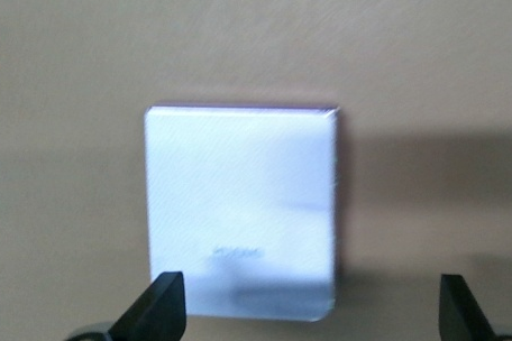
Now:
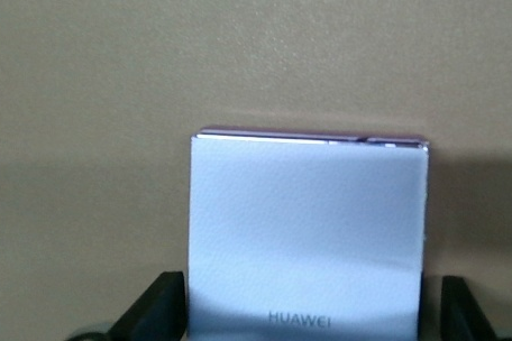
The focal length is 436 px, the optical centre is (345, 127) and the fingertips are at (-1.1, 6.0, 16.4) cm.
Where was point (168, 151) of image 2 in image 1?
[128, 127]
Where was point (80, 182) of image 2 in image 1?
[55, 158]
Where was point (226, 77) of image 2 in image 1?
[174, 60]
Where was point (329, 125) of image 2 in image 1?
[259, 97]
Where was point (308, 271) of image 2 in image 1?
[245, 218]
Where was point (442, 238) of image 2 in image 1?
[356, 193]
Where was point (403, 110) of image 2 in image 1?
[319, 83]
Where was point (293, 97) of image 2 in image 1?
[230, 75]
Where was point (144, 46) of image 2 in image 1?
[103, 36]
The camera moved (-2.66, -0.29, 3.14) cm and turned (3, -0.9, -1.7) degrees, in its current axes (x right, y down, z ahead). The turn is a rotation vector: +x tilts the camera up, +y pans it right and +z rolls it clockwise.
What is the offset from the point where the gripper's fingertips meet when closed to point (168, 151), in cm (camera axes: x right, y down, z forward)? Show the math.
In image 1: (128, 127)
Lens distortion: small
Without the rotation = (128, 127) rotated by (-3, 0.9, 1.7) degrees = (136, 143)
Disparity in x = 136 - 168 = -32 px
Pixels from centre = 136 - 345 = -209 px
Depth = (focal length * move right - pixels from centre * move ahead) / disparity = (436 * (-2.66) - (-209) * 3.14) / (-32) = (-1159.76 - (-656.26)) / (-32) = -503.5 / (-32) = 15.7 cm
Right of the camera = (x - centre x) * depth / focal length = (168 - 345) * 15.7 / 436 = -6.4 cm
Down from the camera = (y - centre y) * depth / focal length = (151 - 127) * 15.7 / 436 = 0.9 cm
From the fingertips = (right, down, depth) - fingertips = (-6.4, 0.9, 15.7) - (-1.1, 6.0, 16.4) = (-5.3, -5.1, -0.7) cm
Between the fingers? no
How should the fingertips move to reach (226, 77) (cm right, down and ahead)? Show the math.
In image 1: (174, 60)
Lens distortion: small
Without the rotation = (174, 60) rotated by (-3, 0.9, 1.7) degrees = (185, 79)
Disparity in x = 185 - 226 = -41 px
Pixels from centre = 185 - 345 = -160 px
Depth = (focal length * move right - pixels from centre * move ahead) / disparity = (436 * (-2.66) - (-160) * 3.14) / (-41) = (-1159.76 - (-502.4)) / (-41) = -657.36 / (-41) = 16.0 cm
Right of the camera = (x - centre x) * depth / focal length = (226 - 345) * 16.0 / 436 = -4.4 cm
Down from the camera = (y - centre y) * depth / focal length = (77 - 127) * 16.0 / 436 = -1.8 cm
From the fingertips = (right, down, depth) - fingertips = (-4.4, -1.8, 16.0) - (-1.1, 6.0, 16.4) = (-3.3, -7.8, -0.4) cm
Between the fingers? no
